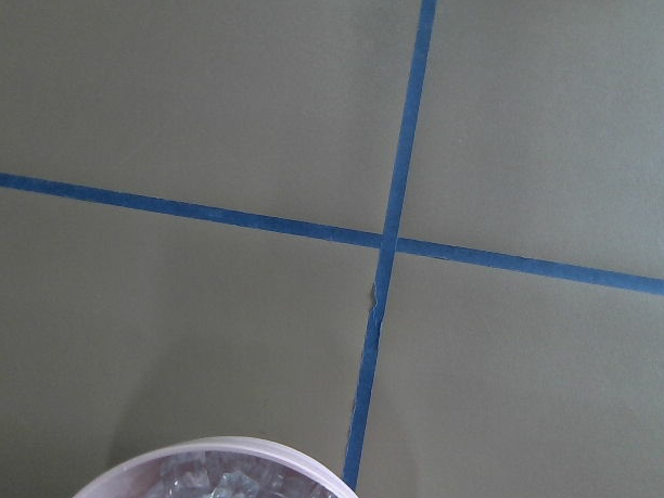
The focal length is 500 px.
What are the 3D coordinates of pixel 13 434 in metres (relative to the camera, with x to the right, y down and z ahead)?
(-0.220, 0.128, 0.345)

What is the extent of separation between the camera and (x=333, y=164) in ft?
1.14

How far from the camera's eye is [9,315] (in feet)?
1.15

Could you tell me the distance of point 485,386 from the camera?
33.3 centimetres

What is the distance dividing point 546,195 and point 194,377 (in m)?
0.27

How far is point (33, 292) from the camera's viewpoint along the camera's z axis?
13.78 inches

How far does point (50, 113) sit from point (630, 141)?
40.4cm

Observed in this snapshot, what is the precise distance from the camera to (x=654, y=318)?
33.1 centimetres

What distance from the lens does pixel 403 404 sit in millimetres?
335

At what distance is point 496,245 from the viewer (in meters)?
0.34

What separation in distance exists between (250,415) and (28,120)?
0.857ft

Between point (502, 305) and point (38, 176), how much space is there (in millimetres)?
335

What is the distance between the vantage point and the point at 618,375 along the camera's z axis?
33.0 centimetres

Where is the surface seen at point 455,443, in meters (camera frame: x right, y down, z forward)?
(0.081, 0.128, 0.332)

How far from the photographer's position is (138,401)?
0.34 meters

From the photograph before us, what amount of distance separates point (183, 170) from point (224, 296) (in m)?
0.09

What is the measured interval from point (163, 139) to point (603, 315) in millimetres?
323

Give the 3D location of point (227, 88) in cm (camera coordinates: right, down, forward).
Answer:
(-7.4, -11.3, 35.3)
